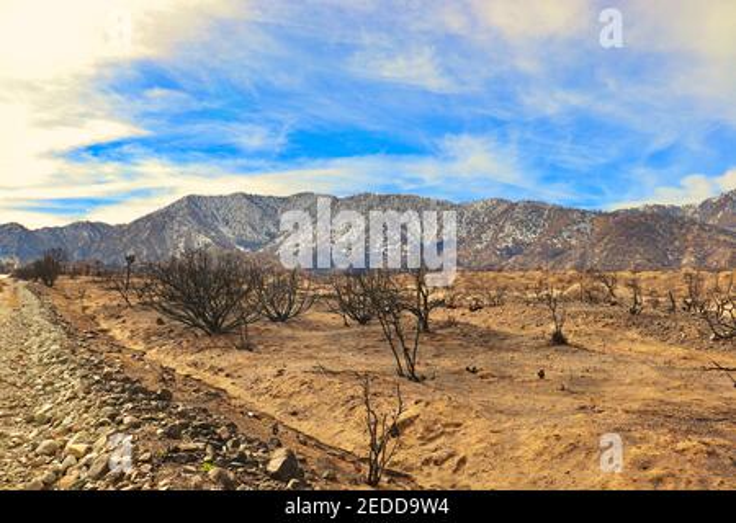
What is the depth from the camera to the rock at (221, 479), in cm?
654.7
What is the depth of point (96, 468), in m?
6.760
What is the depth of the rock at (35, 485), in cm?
657.6
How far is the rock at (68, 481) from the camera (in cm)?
669.1
